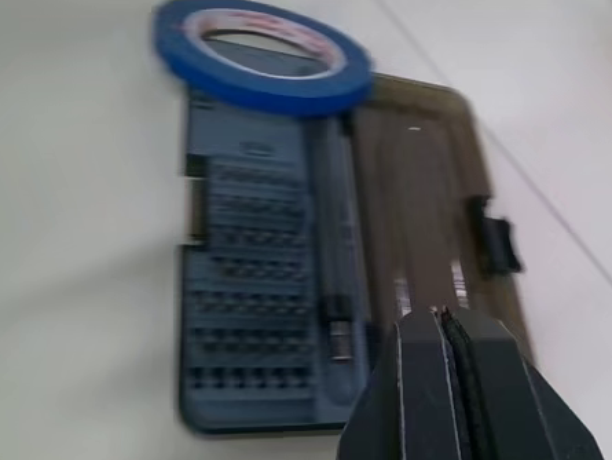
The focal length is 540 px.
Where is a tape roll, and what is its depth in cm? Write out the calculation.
Pixel: (186, 19)
Edge pixels: (154, 30), (370, 85)
Apparent size = sqrt((370 - 154)^2 + (85 - 30)^2) = 223 px
Real size ≈ 10.2 cm
Depth = focal length * real size / apparent size = 540 * 10.2 / 223 = 24.7 cm
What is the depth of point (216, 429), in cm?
20.1
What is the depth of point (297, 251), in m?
0.241
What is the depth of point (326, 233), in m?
0.251
